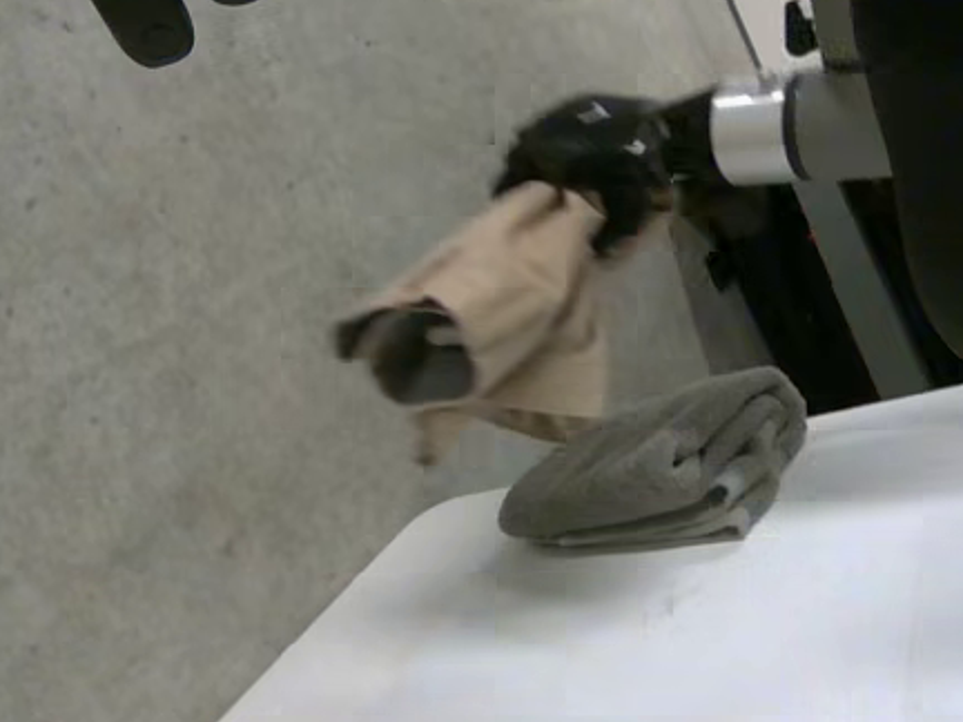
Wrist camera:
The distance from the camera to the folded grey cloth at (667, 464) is 60.4 centimetres.
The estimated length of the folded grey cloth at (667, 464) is 24.0 centimetres.
